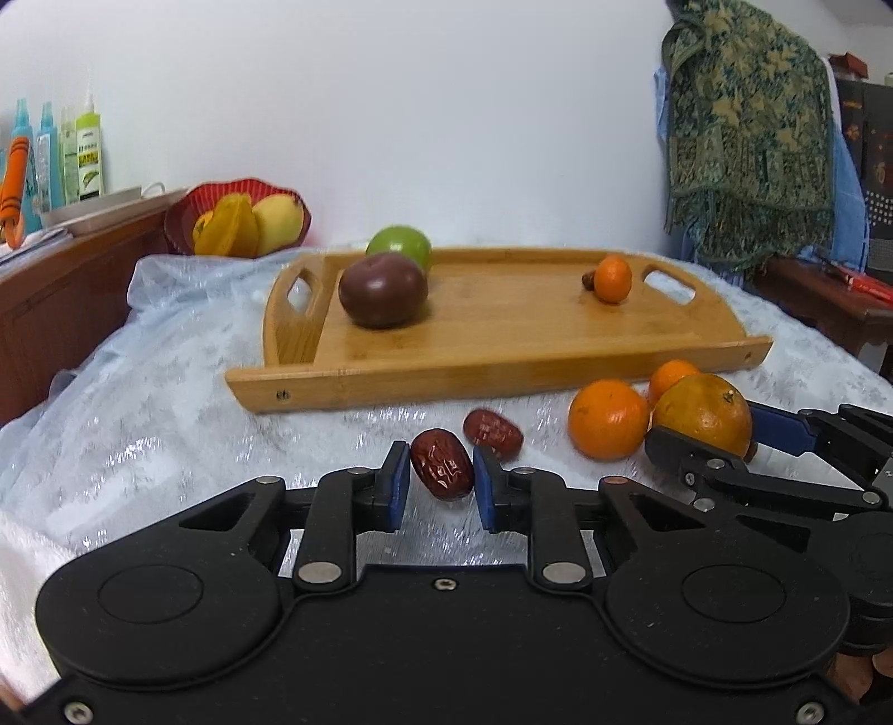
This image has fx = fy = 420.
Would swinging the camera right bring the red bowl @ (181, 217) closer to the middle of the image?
No.
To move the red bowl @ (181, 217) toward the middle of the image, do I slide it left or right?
Right.
